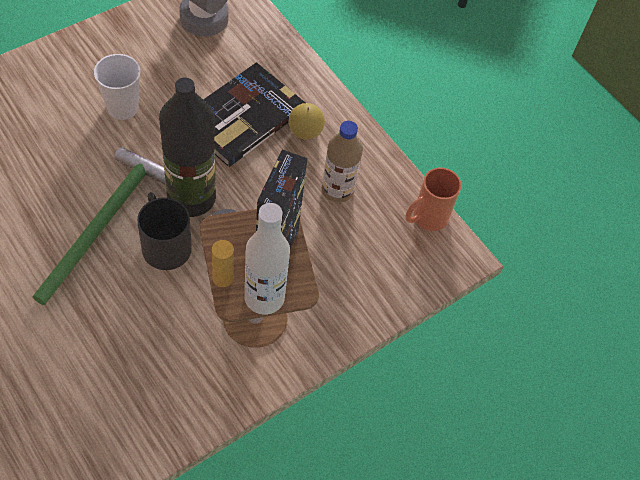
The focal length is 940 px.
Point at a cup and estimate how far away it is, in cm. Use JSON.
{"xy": [117, 77], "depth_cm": 176.6}
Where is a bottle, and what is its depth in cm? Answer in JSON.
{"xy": [189, 148], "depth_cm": 150.6}
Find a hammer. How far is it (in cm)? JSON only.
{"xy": [100, 219], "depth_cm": 163.5}
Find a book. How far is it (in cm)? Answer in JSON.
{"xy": [249, 112], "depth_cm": 179.0}
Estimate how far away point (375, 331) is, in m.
1.597
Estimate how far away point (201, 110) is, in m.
1.475
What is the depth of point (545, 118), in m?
2.836
